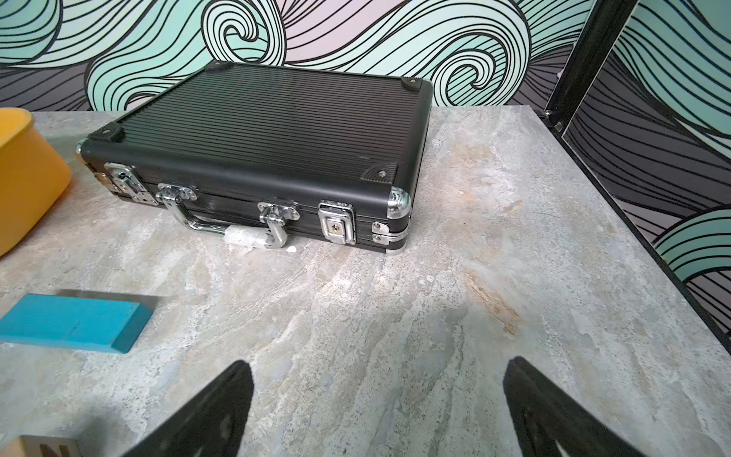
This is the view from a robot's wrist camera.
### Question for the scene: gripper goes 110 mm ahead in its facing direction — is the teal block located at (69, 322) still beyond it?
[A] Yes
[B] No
[B]

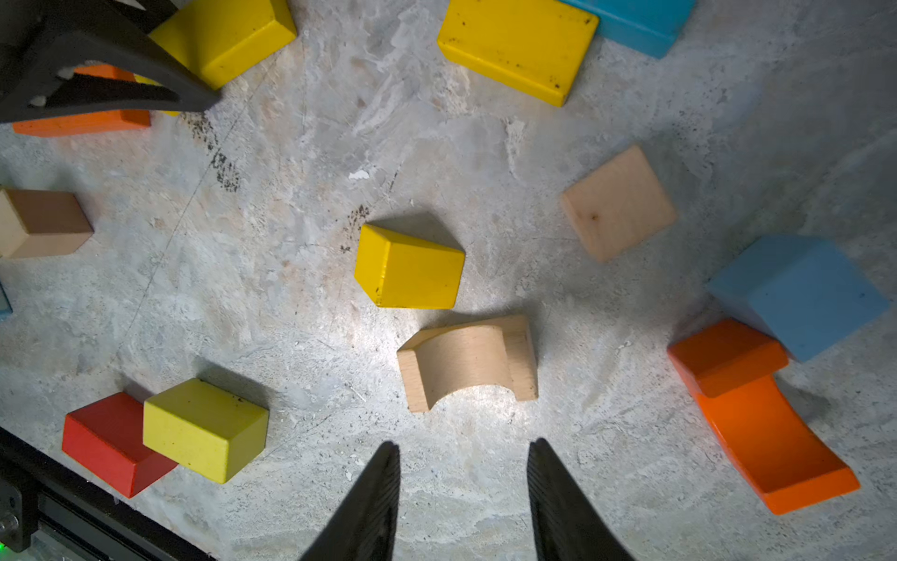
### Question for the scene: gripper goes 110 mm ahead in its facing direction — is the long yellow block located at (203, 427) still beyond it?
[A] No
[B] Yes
[A]

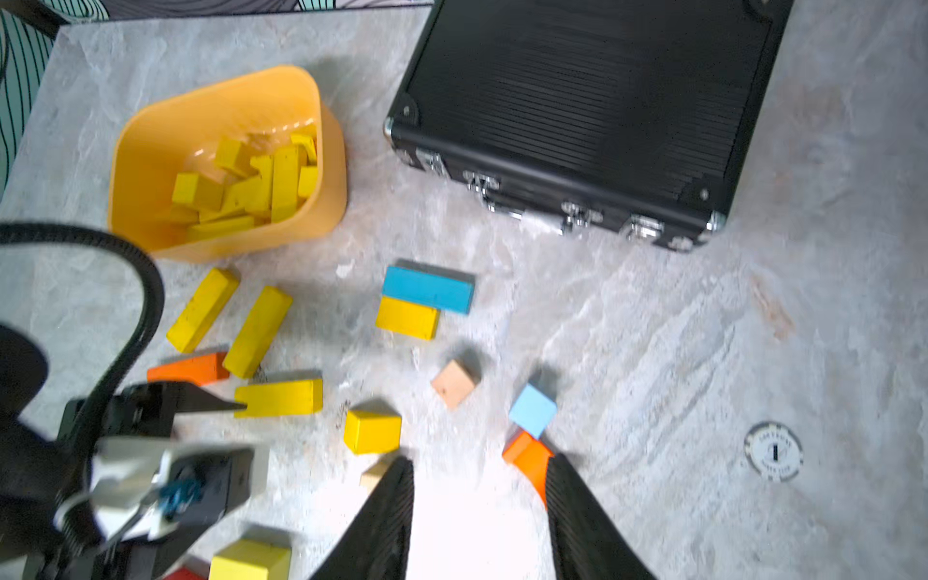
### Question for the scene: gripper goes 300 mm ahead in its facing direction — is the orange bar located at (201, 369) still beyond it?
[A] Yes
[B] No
[B]

